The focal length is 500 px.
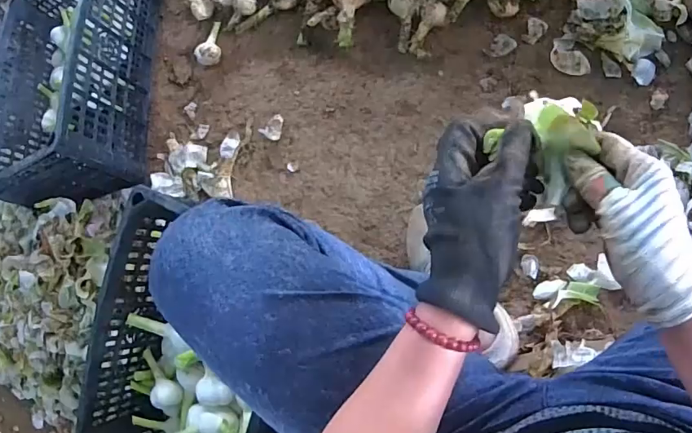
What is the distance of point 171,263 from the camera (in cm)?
41.3

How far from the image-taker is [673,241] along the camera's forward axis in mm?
265

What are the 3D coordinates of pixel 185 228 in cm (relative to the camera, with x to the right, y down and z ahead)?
(-14.1, 0.8, 42.3)

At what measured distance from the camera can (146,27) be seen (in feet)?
3.11

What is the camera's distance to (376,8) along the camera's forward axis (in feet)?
2.63

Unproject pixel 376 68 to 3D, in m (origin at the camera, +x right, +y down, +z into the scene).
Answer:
(0.044, -0.245, 0.810)

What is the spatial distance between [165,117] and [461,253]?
79.4cm

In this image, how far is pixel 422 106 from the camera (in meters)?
0.78

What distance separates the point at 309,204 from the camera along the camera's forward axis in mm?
844

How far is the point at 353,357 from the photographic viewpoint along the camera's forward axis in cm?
40.6

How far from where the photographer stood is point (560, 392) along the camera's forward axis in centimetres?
41.0

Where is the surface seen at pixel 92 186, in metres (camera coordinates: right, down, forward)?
(-0.484, -0.064, 0.860)

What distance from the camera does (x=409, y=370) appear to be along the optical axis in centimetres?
33.1
